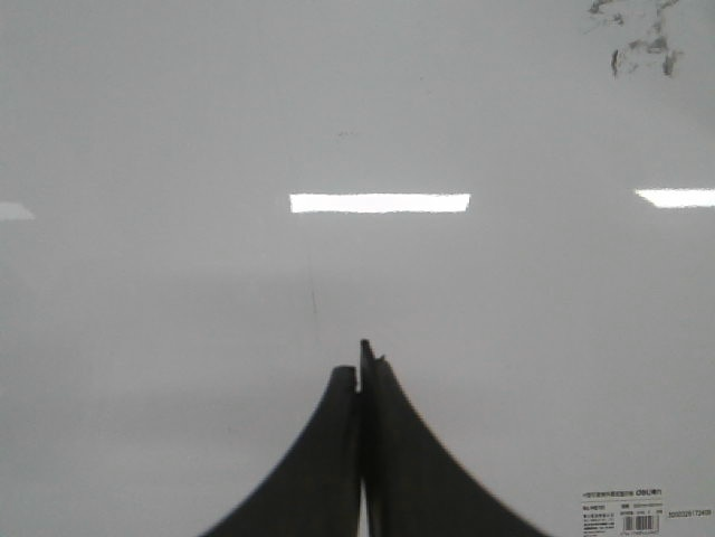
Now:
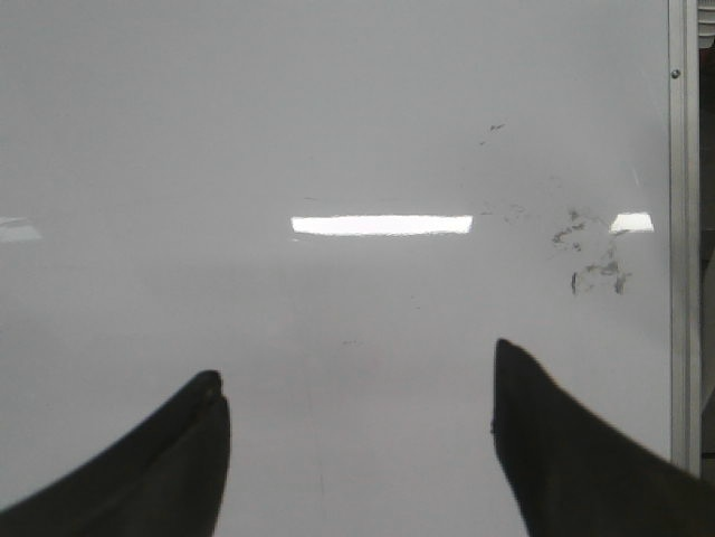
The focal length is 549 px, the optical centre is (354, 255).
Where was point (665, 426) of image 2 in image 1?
out of view
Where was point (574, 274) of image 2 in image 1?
[615, 52]
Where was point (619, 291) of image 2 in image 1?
[668, 73]
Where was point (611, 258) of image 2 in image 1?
[659, 34]
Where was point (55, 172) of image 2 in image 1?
out of view
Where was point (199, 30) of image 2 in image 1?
out of view
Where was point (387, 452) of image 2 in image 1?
[389, 268]
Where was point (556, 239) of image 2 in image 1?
[594, 10]
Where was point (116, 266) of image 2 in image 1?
[61, 36]
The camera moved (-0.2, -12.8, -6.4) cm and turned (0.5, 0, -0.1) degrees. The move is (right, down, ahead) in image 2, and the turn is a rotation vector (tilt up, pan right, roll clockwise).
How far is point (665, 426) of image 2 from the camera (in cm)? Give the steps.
Same point in image 1: out of view, so can't triangulate
Estimated depth ≈ 39.3 cm
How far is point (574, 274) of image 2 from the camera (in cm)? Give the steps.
Same point in image 1: (615, 52)
Lens distortion: small
Without the rotation = (615, 52) rotated by (-0.5, 0, 0.1) degrees = (615, 58)
Shift in y = 58 - 274 = -216 px
Pixels from centre = 58 - 255 = -197 px
Depth = (focal length × move down - pixels from centre × move ahead) / shift = (549 × (-12.8) - (-197) × (-6.4)) / (-216) = (-7027.2 - 1260.8) / (-216) = -8288 / (-216) = 38.4 cm
